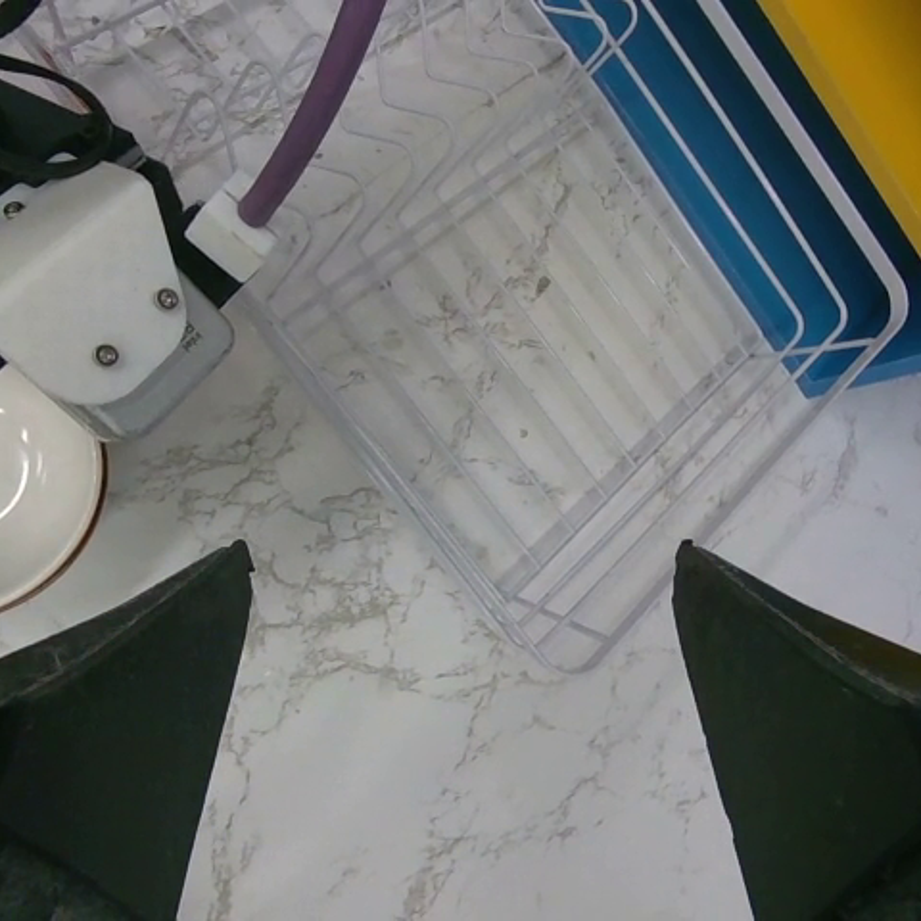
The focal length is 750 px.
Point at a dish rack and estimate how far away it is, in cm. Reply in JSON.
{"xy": [486, 288], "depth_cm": 45.9}
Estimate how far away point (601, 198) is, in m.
0.50
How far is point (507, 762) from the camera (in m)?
0.43
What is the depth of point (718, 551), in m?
0.50
